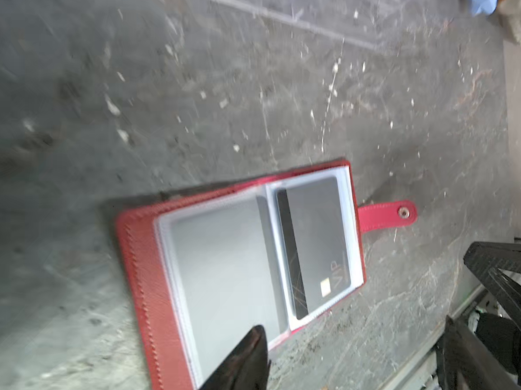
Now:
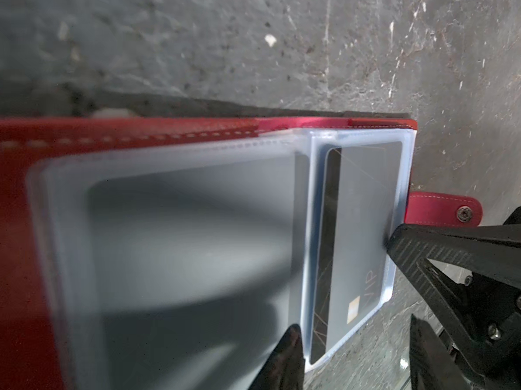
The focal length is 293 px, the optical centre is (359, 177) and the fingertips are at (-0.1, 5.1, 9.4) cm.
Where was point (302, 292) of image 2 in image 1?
[282, 278]
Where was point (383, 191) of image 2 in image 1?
[329, 209]
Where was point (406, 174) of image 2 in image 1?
[348, 196]
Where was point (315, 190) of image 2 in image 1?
[275, 215]
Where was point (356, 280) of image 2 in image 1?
[322, 268]
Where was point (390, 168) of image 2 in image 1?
[331, 194]
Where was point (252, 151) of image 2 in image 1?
[232, 200]
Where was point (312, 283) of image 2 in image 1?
[285, 267]
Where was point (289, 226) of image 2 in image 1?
[262, 239]
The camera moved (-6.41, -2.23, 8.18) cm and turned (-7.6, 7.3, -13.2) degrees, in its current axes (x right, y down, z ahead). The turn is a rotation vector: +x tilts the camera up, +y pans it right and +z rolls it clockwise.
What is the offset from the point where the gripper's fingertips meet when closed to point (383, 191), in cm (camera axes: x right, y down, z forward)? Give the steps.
Match in image 1: (329, 209)
Lens distortion: small
Corrected for the turn = (329, 209) rotated by (7.6, -7.3, 13.2) degrees = (289, 158)
Shift in x = 289 - 383 = -94 px
Pixels from centre = 289 - 359 = -70 px
Depth = (focal length * move right - pixels from centre * move ahead) / shift = (293 * (-6.41) - (-70) * 8.18) / (-94) = (-1878.13 - (-572.6)) / (-94) = -1305.53 / (-94) = 13.9 cm
Right of the camera = (x - centre x) * depth / focal length = (383 - 359) * 13.9 / 293 = 1.1 cm
Down from the camera = (y - centre y) * depth / focal length = (191 - 177) * 13.9 / 293 = 0.7 cm
From the fingertips = (right, down, depth) - fingertips = (1.1, 0.7, 13.9) - (-0.1, 5.1, 9.4) = (1.2, -4.4, 4.5) cm
Would the fingertips close on that exact spot? no
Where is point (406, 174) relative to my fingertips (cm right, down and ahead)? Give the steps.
Match in image 1: (348, 196)
Lens distortion: small
Corrected for the turn = (348, 196) rotated by (7.6, -7.3, 13.2) degrees = (311, 150)
Shift in x = 311 - 406 = -95 px
Pixels from centre = 311 - 359 = -48 px
Depth = (focal length * move right - pixels from centre * move ahead) / shift = (293 * (-6.41) - (-48) * 8.18) / (-95) = (-1878.13 - (-392.64)) / (-95) = -1485.49 / (-95) = 15.6 cm
Right of the camera = (x - centre x) * depth / focal length = (406 - 359) * 15.6 / 293 = 2.5 cm
Down from the camera = (y - centre y) * depth / focal length = (174 - 177) * 15.6 / 293 = -0.2 cm
From the fingertips = (right, down, depth) - fingertips = (2.5, -0.2, 15.6) - (-0.1, 5.1, 9.4) = (2.6, -5.3, 6.2) cm
Would the fingertips close on that exact spot? no
